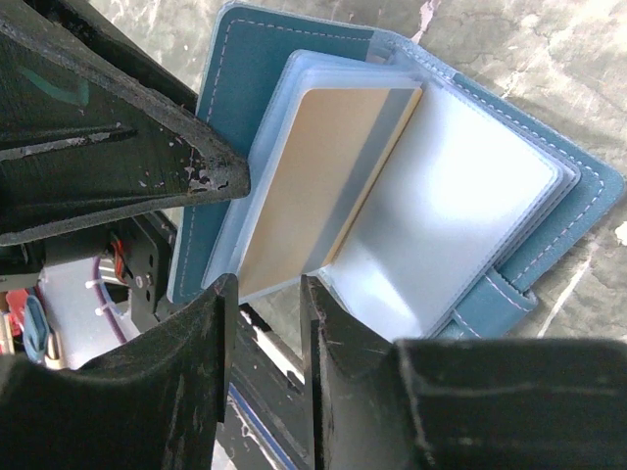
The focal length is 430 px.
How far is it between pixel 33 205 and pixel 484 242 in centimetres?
13.2

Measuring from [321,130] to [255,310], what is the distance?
15.3 centimetres

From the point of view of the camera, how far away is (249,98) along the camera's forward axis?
0.12 metres

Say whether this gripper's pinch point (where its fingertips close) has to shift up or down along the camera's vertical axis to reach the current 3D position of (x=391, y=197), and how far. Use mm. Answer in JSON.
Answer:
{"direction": "up", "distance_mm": 31}

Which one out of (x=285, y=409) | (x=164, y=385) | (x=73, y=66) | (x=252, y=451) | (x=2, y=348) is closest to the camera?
(x=164, y=385)

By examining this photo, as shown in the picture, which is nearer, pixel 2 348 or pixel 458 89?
pixel 458 89

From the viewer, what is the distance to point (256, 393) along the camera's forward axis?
10.26 inches

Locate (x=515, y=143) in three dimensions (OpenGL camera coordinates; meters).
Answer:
(0.054, 0.025, -0.118)

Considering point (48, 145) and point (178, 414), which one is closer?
point (178, 414)

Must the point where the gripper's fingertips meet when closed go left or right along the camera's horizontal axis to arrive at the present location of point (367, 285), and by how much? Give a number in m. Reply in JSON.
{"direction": "right", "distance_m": 0.036}

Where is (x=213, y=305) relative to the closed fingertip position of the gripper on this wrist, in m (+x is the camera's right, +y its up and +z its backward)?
(-0.012, -0.001, 0.036)

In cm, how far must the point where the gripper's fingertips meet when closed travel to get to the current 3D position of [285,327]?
8.7

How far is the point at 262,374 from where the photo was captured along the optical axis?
0.25 m

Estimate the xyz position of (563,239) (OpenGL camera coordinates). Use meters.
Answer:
(0.068, -0.001, -0.120)

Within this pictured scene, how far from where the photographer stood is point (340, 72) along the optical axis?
0.11 m

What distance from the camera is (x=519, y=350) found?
3.6cm

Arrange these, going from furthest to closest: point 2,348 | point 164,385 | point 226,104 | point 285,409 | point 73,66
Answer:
point 2,348, point 285,409, point 226,104, point 73,66, point 164,385

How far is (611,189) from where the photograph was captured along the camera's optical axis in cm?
11.2

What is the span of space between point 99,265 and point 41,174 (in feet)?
1.13

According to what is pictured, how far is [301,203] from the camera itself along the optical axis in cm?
13.7

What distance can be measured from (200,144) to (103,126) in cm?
2.6

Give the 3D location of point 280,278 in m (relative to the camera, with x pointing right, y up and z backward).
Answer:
(-0.013, -0.017, -0.161)

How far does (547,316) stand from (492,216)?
0.126ft

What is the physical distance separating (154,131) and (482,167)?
9.3 centimetres

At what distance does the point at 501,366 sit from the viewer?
1.36 inches

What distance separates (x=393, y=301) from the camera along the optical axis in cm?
15.6

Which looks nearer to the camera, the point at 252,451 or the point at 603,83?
the point at 603,83
